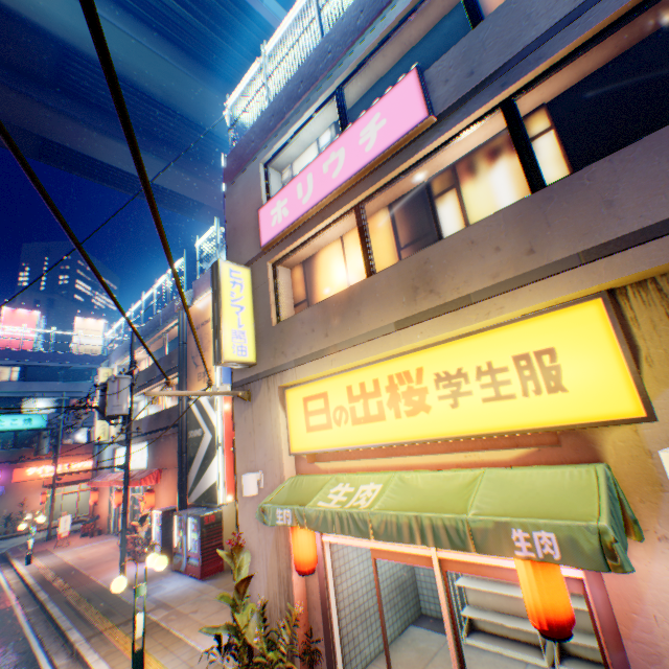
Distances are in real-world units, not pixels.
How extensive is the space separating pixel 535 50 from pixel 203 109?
21.8 m

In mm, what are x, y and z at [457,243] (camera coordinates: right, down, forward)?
(1758, -1310, 4789)

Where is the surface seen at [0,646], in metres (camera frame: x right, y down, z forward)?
(-9.38, 8.77, 9.40)

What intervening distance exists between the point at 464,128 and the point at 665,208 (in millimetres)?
2877

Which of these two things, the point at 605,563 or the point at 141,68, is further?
the point at 141,68

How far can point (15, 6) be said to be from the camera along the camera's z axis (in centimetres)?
1497

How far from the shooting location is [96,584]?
1268cm

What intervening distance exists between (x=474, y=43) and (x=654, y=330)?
4.75 meters

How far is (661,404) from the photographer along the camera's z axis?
11.1ft

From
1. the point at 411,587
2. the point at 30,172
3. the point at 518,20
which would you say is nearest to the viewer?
the point at 30,172

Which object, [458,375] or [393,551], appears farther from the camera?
[393,551]

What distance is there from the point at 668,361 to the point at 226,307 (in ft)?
24.1

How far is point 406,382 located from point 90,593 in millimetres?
14590

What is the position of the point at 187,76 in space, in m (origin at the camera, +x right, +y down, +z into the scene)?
(-8.19, -14.37, 18.66)

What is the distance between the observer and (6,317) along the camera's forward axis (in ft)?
108

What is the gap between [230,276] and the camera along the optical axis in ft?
26.4

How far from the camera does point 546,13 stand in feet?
14.2

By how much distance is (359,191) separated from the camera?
20.6ft

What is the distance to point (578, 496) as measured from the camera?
3271 millimetres

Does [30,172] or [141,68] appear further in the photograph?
[141,68]

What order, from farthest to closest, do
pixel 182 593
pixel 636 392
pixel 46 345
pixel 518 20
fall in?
1. pixel 46 345
2. pixel 182 593
3. pixel 518 20
4. pixel 636 392

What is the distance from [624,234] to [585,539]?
9.89ft

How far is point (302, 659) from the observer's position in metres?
5.73
